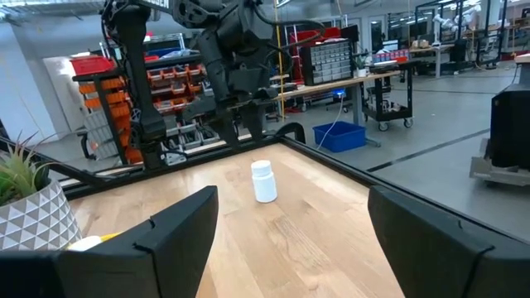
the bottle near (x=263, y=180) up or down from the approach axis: down
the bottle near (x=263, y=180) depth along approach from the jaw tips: 329 millimetres
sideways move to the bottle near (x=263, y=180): 16 millimetres to the left
